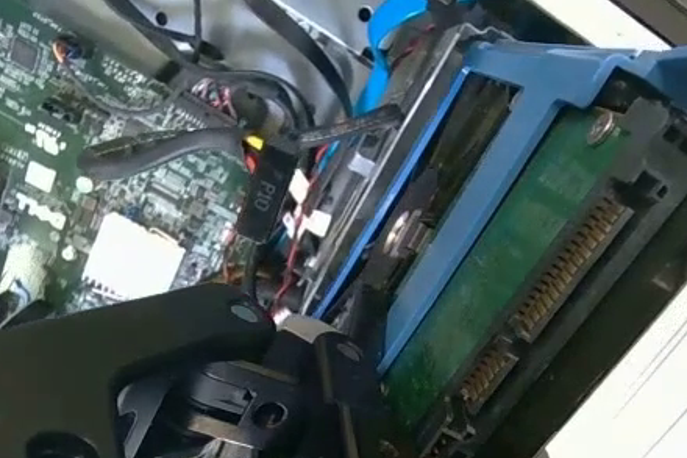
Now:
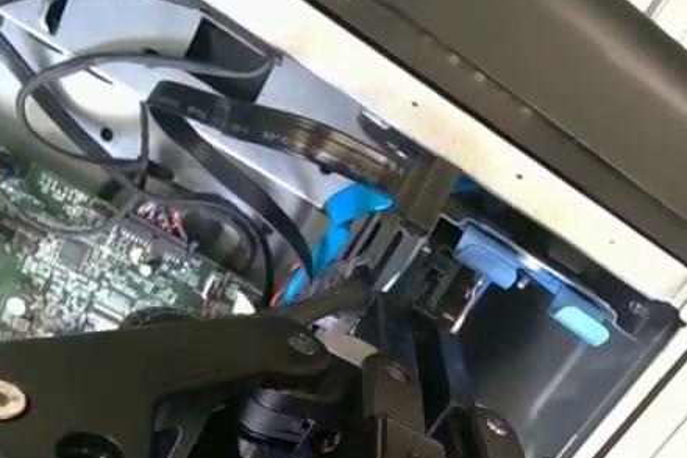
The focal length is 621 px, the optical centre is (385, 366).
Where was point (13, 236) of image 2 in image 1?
[80, 117]
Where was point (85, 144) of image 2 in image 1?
[142, 26]
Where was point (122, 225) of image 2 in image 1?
[177, 104]
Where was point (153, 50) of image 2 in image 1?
out of view
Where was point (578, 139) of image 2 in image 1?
out of view
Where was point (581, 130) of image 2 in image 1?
out of view
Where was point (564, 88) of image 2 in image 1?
out of view
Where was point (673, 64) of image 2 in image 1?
out of view
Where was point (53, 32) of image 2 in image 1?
out of view
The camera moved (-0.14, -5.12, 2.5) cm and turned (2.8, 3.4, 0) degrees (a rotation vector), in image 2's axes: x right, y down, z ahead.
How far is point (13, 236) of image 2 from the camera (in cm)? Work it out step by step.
Same point in image 1: (80, 117)
Lens distortion: small
Without the rotation = (80, 117) rotated by (-2.8, -3.4, 0) degrees = (39, 144)
Parallax in y = 144 - 236 = -92 px
Pixels from centre = 144 - 366 = -222 px
Depth = (focal length * move down - pixels from centre * move ahead) / parallax = (621 * (-5.12) - (-222) * 2.5) / (-92) = (-3179.52 - (-555)) / (-92) = -2624.52 / (-92) = 28.5 cm
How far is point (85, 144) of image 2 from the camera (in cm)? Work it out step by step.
Same point in image 1: (142, 26)
Lens distortion: small
Without the rotation = (142, 26) rotated by (-2.8, -3.4, 0) degrees = (105, 57)
Parallax in y = 57 - 144 = -87 px
Pixels from centre = 57 - 366 = -309 px
Depth = (focal length * move down - pixels from centre * move ahead) / parallax = (621 * (-5.12) - (-309) * 2.5) / (-87) = (-3179.52 - (-772.5)) / (-87) = -2407.02 / (-87) = 27.7 cm
